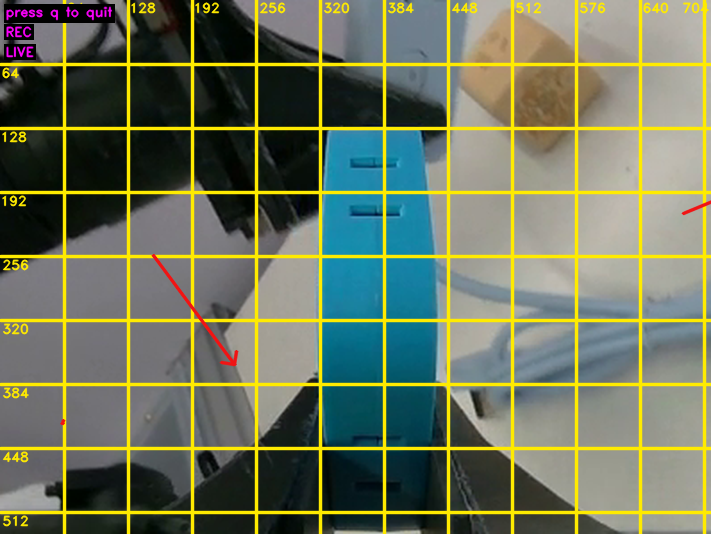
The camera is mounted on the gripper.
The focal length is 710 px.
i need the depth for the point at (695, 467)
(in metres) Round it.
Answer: 0.29 m.
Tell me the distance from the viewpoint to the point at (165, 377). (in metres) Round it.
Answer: 0.74 m.
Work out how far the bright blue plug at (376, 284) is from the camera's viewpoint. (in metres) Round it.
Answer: 0.10 m.
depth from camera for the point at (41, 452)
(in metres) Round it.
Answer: 0.73 m.
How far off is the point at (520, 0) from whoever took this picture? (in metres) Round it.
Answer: 0.52 m.
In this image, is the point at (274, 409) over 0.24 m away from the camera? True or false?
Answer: True.
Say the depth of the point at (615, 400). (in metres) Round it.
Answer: 0.34 m.
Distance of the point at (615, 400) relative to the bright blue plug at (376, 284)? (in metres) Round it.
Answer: 0.27 m.
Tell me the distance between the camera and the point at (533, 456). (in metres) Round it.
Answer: 0.36 m.
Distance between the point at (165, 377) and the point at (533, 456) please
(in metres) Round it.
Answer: 0.48 m.
